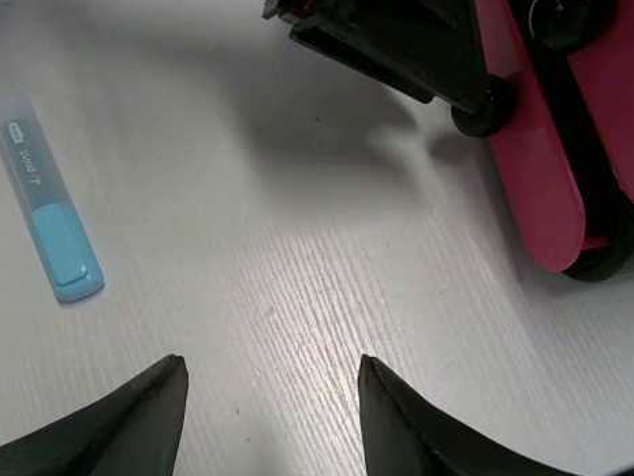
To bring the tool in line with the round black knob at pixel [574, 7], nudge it right.
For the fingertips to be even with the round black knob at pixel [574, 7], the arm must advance 14 centimeters.
